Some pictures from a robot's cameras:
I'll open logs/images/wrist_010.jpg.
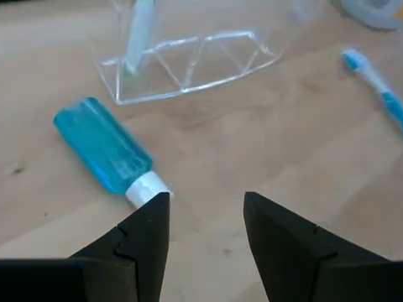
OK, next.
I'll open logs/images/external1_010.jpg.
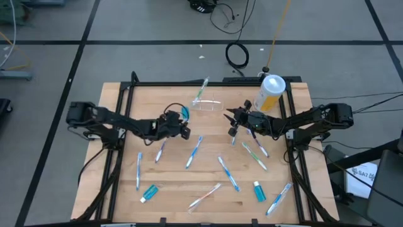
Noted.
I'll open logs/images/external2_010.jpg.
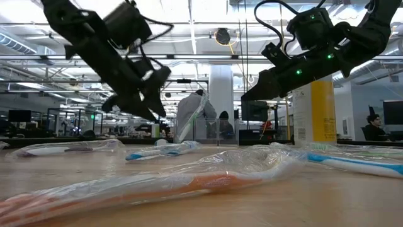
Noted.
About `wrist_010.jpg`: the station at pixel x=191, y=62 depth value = 25.0 centimetres.
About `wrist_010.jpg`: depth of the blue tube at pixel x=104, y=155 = 16.2 centimetres.
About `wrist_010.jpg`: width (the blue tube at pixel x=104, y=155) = 3.3 centimetres.
